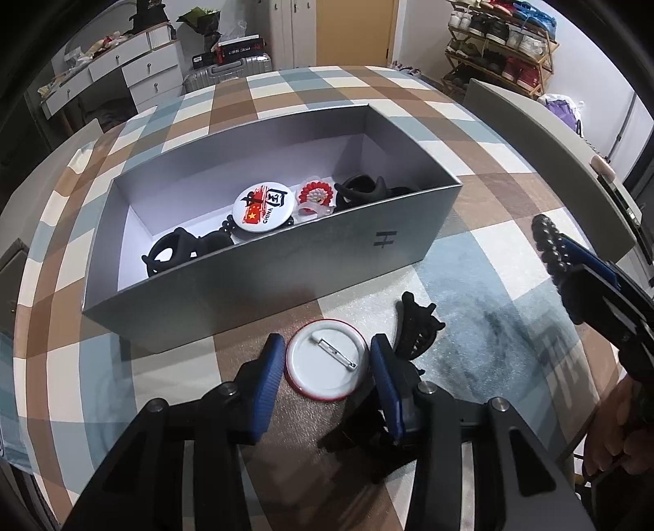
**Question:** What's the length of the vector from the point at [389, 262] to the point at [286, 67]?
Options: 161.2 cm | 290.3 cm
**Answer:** 161.2 cm

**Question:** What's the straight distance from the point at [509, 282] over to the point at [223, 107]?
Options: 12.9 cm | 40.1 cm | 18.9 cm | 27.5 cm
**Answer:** 40.1 cm

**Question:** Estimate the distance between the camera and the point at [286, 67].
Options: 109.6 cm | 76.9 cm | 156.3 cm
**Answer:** 109.6 cm

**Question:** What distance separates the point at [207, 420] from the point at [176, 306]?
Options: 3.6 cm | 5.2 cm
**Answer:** 5.2 cm

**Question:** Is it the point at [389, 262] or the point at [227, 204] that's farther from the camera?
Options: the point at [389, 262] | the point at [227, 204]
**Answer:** the point at [227, 204]

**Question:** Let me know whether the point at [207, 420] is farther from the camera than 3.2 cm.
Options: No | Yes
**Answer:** Yes

